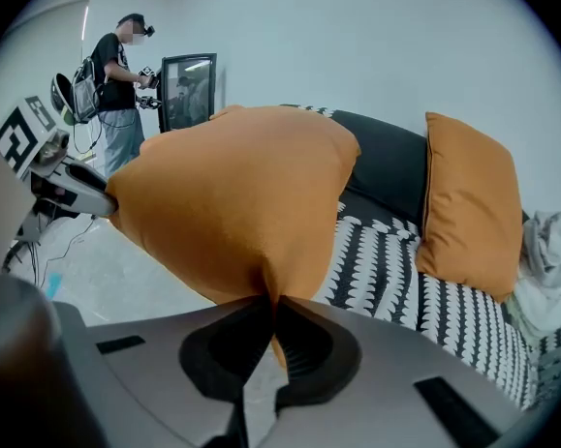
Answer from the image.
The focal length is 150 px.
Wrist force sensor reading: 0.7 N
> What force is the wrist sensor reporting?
0.7 N
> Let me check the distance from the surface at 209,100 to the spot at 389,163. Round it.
About 118 cm
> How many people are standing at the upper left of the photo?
One person.
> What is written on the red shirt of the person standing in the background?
The shirt is black, not red.
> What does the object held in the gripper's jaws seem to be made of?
It seems to be made of soft fabric.
